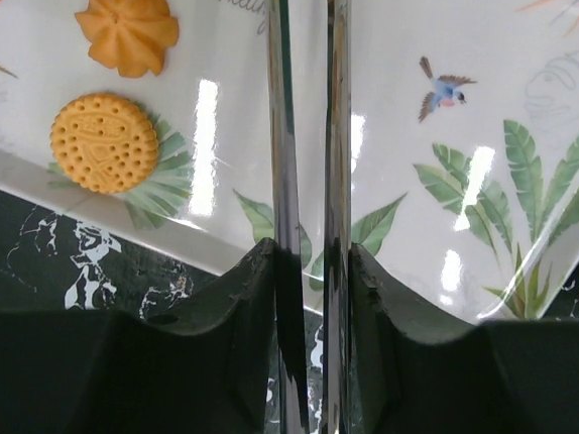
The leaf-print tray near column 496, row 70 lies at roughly 19.6 centimeters from the camera.
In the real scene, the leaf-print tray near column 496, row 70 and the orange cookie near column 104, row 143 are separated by 19.3 centimeters, point to point.
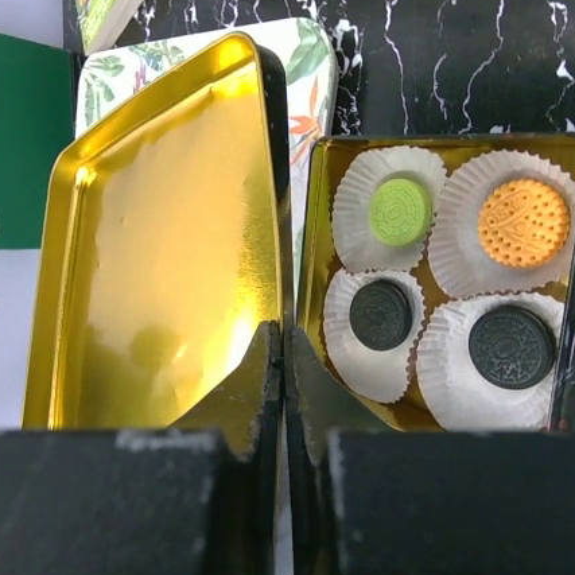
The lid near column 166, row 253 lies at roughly 21.1 centimeters from the camera.
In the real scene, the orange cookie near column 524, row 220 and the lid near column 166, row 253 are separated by 18.9 centimeters, point to point.
